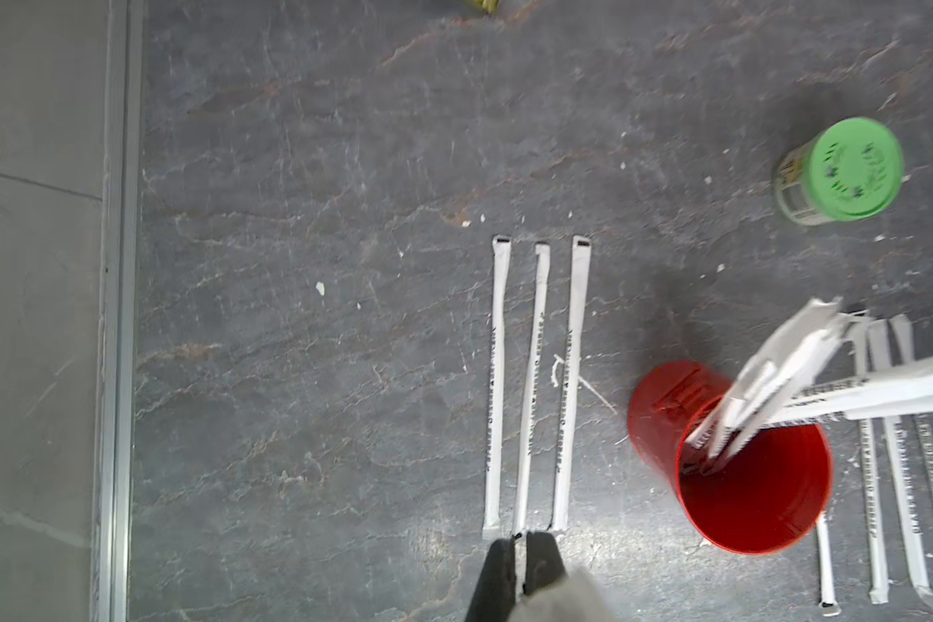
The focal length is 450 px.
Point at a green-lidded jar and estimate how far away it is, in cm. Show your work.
Position in the image: (836, 182)
Edges: (815, 137), (866, 217)
Size in pixels = √((866 − 815)² + (217 − 137)²) = 95 px
Real size ≈ 6.6 cm
Depth = focal length × real size ÷ size in pixels = 450 × 6.6 ÷ 95 = 31.3 cm
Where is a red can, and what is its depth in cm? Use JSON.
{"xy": [756, 506], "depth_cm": 29.4}
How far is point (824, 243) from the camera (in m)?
0.38
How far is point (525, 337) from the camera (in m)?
0.37
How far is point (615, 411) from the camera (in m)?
0.38
